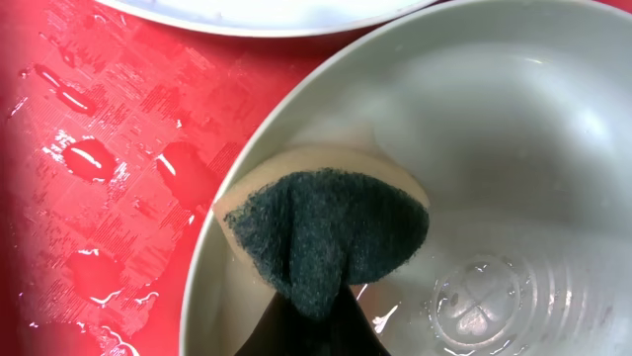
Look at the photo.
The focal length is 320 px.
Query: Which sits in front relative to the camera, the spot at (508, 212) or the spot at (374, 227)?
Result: the spot at (374, 227)
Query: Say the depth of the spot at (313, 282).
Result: roughly 7.6 centimeters
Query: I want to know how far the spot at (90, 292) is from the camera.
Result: roughly 9.4 centimeters
